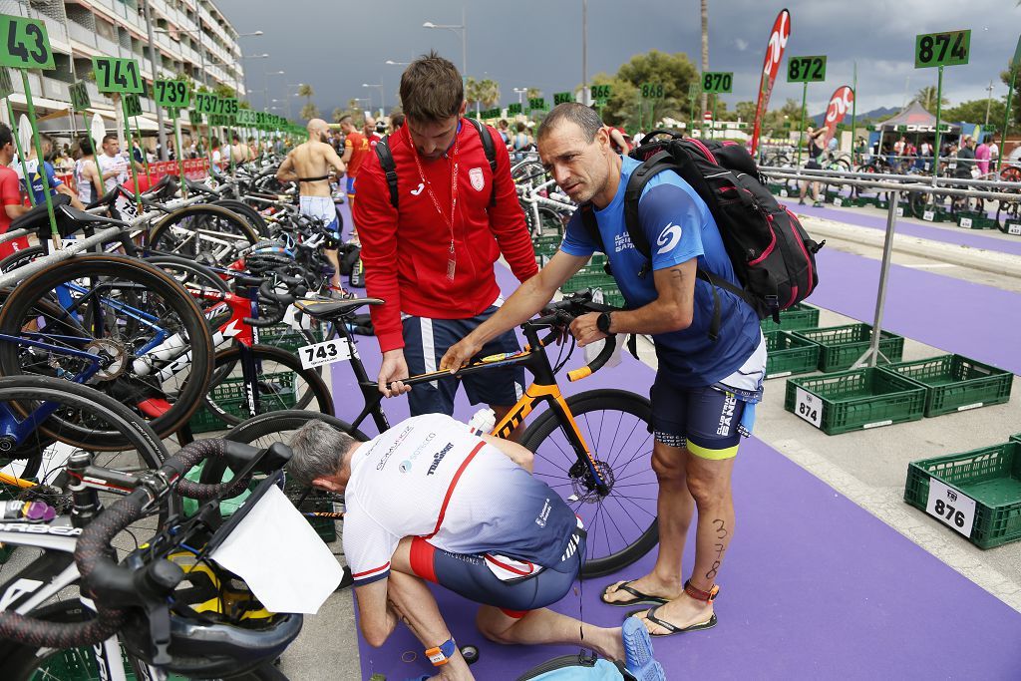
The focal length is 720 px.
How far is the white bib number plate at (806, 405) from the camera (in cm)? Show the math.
Edges: (797, 388), (819, 428)
Real size ≈ 29.7 cm
Size in pixels = √((819 - 797)² + (428 - 388)²) = 46 px
Distance = focal length × real size / size in pixels = 720 × 29.7 / 46 = 464.9 cm
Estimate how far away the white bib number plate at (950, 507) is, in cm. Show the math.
Edges: (930, 477), (969, 537)
Real size ≈ 33.5 cm
Size in pixels = √((969 - 930)² + (537 - 477)²) = 72 px
Distance = focal length × real size / size in pixels = 720 × 33.5 / 72 = 335.0 cm
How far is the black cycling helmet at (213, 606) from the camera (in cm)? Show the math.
Edges: (189, 552), (263, 680)
Real size ≈ 30.5 cm
Size in pixels = √((263 - 189)² + (680 - 552)²) = 148 px
Distance = focal length × real size / size in pixels = 720 × 30.5 / 148 = 148.4 cm
